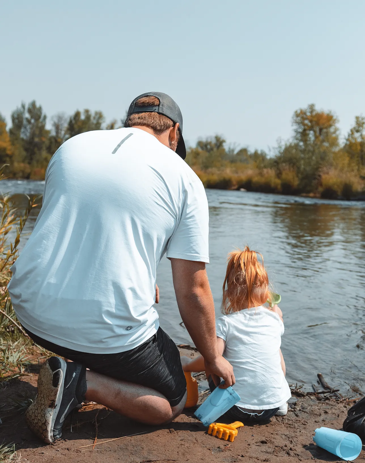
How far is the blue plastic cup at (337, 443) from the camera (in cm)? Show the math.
Endpoints: (312, 437), (361, 449)
Real size ≈ 23.4 cm
Size in pixels = √((361 − 312)² + (449 − 437)²) = 50 px
Focal length ≈ 430 px
Distance = focal length × real size / size in pixels = 430 × 23.4 / 50 = 201.2 cm
